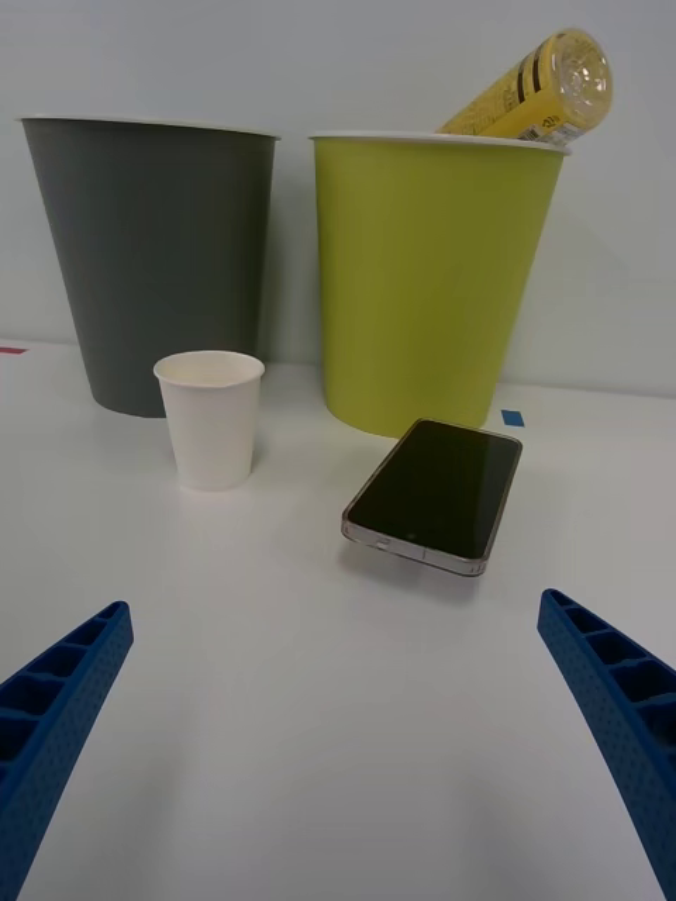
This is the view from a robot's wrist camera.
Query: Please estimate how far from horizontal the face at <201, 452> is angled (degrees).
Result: 80°
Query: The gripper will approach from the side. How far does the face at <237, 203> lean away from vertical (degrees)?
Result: 12°
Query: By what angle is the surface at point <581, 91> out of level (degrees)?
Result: 69°
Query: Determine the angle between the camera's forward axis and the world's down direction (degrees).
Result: 63°
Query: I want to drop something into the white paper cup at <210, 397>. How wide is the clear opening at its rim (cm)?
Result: 6.4cm
